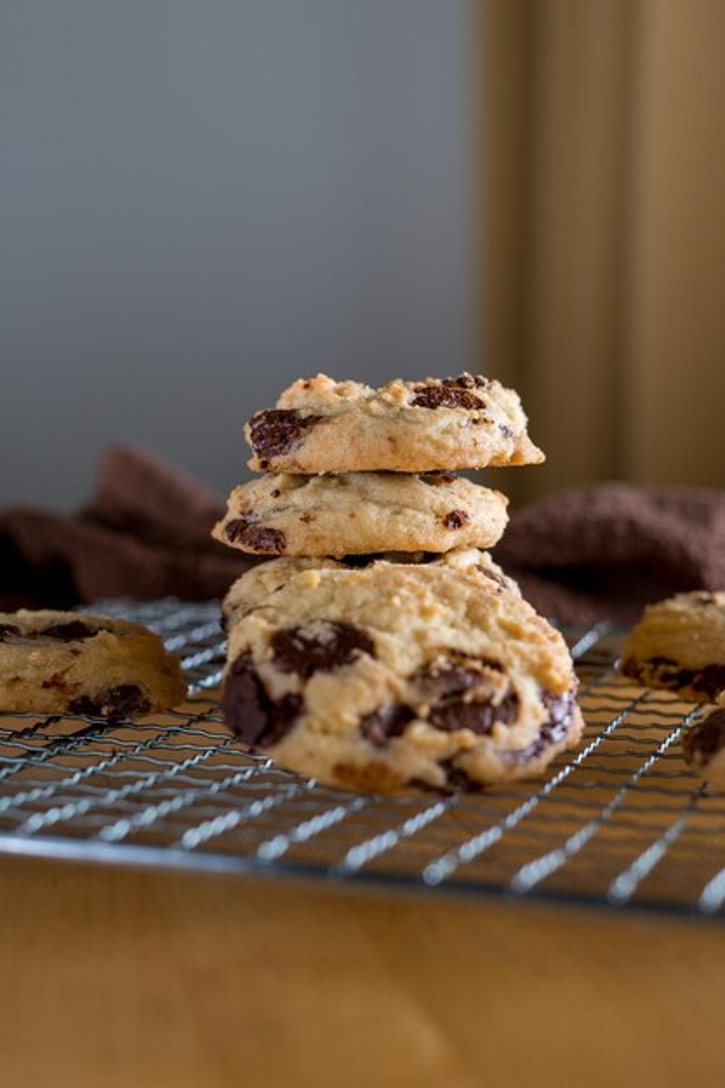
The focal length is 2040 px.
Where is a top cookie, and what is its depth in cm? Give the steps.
Position in the image: (392, 426)
Opposite edges: (246, 433), (524, 423)
Apparent span = √((524 - 246)² + (433 - 423)²) = 278 px
Physical span ≈ 6.5 cm
Depth = focal length · physical span / apparent span = 2040 · 6.5 / 278 = 47.7 cm
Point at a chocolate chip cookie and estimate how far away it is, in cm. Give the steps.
Position in the image: (400, 680)
Opposite edges: (226, 666), (574, 697)
Apparent span = √((574 - 226)² + (697 - 666)²) = 349 px
Physical span ≈ 7.1 cm
Depth = focal length · physical span / apparent span = 2040 · 7.1 / 349 = 41.5 cm
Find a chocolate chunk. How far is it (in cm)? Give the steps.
Position in the image: (319, 647)
Opposite edges: (273, 652), (372, 642)
Apparent span = √((372 - 273)² + (652 - 642)²) = 100 px
Physical span ≈ 2.0 cm
Depth = focal length · physical span / apparent span = 2040 · 2.0 / 100 = 40.8 cm
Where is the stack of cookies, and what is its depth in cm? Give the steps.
Position in the image: (388, 593)
Opposite edges: (350, 381), (426, 788)
Apparent span = √((426 - 350)² + (788 - 381)²) = 414 px
Physical span ≈ 8.8 cm
Depth = focal length · physical span / apparent span = 2040 · 8.8 / 414 = 43.4 cm
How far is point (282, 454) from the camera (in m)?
0.478
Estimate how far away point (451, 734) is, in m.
0.402
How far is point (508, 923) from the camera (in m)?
0.376
